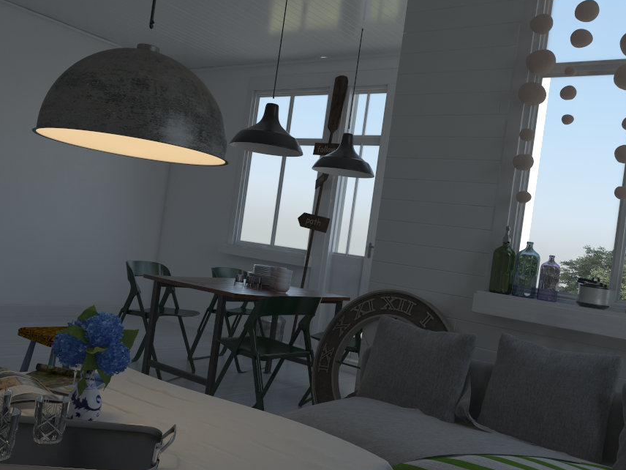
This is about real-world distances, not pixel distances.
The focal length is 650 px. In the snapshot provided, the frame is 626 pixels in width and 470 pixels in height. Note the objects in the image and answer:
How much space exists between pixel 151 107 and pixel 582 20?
2.96m

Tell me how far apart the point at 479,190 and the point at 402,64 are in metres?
1.12

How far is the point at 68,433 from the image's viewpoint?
6.24ft

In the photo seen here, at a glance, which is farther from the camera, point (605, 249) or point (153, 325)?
point (153, 325)

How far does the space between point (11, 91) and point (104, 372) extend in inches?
267

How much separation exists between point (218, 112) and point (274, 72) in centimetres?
677

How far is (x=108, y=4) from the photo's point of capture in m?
7.19

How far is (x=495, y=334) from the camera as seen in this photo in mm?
3996

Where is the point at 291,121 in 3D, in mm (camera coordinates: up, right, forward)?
(1467, -277, 8391)

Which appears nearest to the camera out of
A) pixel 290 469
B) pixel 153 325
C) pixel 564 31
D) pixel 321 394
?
pixel 290 469

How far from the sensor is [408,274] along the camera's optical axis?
441cm

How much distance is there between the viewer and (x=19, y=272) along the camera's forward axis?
8043mm

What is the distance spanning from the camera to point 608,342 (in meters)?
3.59

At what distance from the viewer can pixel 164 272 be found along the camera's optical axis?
20.8ft

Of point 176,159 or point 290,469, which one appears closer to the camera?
point 290,469

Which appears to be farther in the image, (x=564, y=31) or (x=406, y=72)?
(x=406, y=72)

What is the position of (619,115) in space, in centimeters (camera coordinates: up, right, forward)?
(69, 178, 374)

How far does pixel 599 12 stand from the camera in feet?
12.7

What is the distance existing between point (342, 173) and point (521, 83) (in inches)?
122

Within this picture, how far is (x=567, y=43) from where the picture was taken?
3.97m

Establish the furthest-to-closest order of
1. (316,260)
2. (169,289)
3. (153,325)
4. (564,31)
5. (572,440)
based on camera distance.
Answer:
(316,260), (169,289), (153,325), (564,31), (572,440)

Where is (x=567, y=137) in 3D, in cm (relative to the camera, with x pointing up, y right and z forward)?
(59, 154, 391)

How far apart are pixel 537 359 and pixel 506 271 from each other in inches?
143
